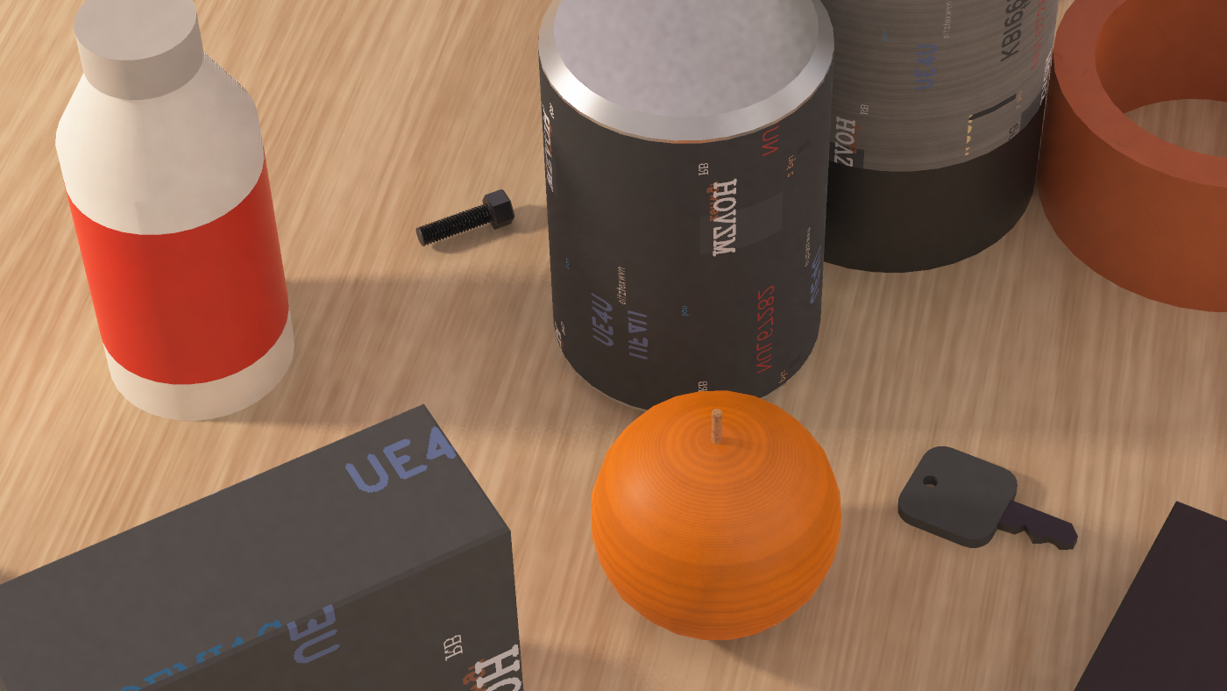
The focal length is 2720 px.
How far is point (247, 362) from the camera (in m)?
0.729
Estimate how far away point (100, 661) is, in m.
0.478
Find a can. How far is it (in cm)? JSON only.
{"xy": [686, 190], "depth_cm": 66.7}
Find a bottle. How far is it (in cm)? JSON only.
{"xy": [173, 214], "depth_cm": 68.0}
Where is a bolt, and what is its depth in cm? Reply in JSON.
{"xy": [471, 218], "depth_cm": 77.9}
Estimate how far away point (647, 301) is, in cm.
69.8
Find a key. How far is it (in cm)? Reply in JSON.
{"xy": [974, 502], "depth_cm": 70.8}
